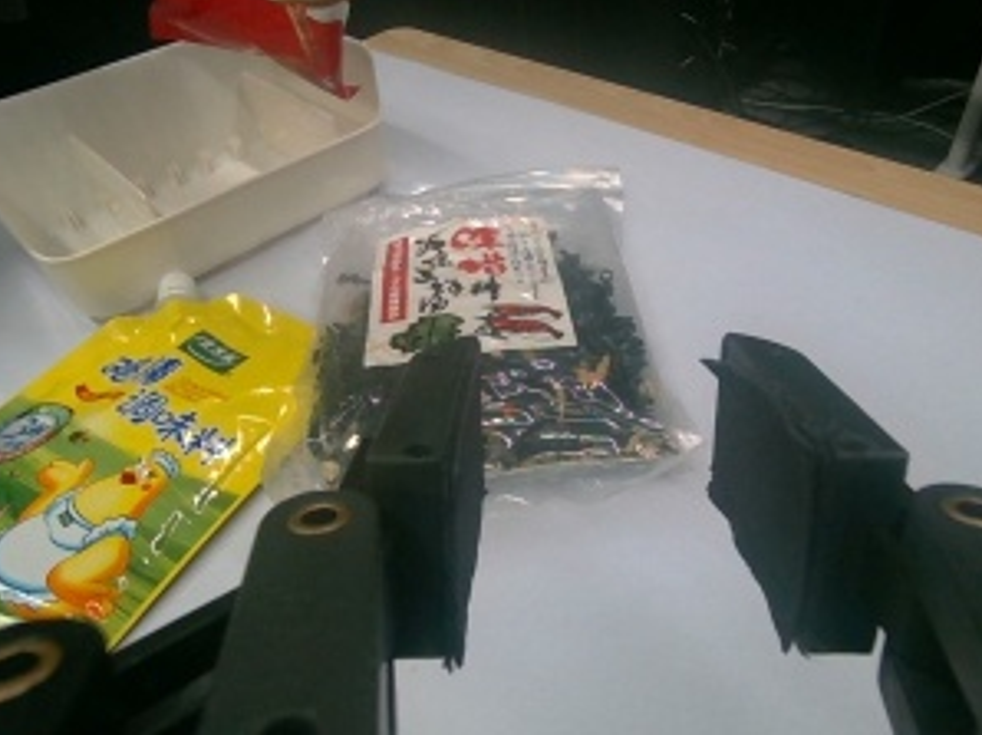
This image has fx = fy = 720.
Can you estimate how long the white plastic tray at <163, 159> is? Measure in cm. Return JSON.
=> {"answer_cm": 24.7}
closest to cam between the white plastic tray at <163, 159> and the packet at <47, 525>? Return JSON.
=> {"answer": "packet"}
